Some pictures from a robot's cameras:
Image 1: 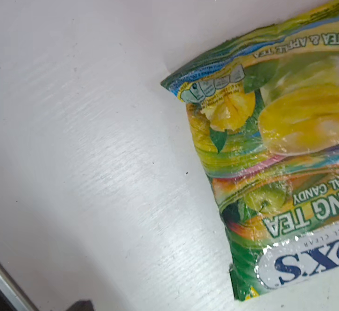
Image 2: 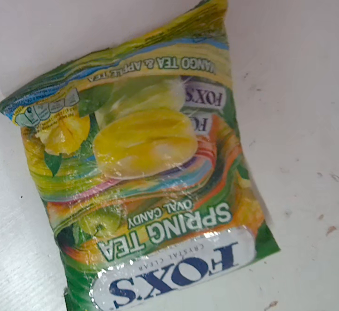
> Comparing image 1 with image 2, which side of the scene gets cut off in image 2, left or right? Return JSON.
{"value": "left"}
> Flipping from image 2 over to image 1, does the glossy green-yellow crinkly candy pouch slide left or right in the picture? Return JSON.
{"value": "right"}
